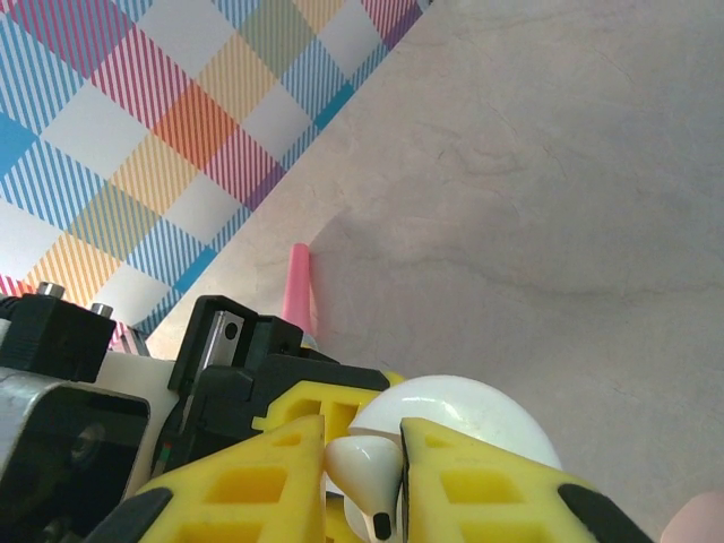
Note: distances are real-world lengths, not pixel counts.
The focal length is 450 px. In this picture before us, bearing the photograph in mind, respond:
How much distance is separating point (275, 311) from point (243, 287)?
0.259 feet

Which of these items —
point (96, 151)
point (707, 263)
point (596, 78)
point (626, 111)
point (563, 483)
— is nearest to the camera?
point (563, 483)

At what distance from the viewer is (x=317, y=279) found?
0.52 metres

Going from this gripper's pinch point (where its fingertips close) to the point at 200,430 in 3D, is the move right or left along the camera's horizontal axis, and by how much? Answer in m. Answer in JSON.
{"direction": "left", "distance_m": 0.048}

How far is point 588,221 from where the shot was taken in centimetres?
38.2

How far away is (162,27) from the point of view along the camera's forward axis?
537mm

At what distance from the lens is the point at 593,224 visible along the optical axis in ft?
1.24

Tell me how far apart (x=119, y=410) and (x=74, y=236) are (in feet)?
1.93

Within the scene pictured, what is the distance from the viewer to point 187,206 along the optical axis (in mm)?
659

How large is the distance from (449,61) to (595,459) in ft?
1.62

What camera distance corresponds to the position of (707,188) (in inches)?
13.52

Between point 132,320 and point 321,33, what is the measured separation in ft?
1.72

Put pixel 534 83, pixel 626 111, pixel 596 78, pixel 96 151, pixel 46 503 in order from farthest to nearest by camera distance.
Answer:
pixel 96 151 > pixel 534 83 > pixel 596 78 > pixel 626 111 > pixel 46 503

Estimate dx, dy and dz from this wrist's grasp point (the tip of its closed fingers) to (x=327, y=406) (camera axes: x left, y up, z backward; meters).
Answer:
(0.010, -0.002, -0.031)

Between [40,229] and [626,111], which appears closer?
[626,111]

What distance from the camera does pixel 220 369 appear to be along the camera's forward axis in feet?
0.45

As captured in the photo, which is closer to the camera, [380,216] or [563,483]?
[563,483]

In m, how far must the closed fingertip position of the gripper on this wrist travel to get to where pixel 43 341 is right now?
0.07

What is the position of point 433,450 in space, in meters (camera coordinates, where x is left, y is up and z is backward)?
(-0.013, -0.030, -0.074)

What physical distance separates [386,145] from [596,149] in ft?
0.82

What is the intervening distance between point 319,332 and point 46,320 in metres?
0.40

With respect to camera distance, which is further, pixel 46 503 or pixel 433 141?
pixel 433 141

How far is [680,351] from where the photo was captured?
0.999 feet

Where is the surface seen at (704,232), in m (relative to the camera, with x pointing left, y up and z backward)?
(-0.261, 0.031, -0.331)

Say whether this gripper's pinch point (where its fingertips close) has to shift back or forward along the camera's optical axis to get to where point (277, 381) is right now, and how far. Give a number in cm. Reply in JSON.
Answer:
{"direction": "forward", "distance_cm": 3.7}

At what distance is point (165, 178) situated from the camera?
0.62 metres

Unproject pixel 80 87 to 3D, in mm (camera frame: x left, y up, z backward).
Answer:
(325, 218, -518)
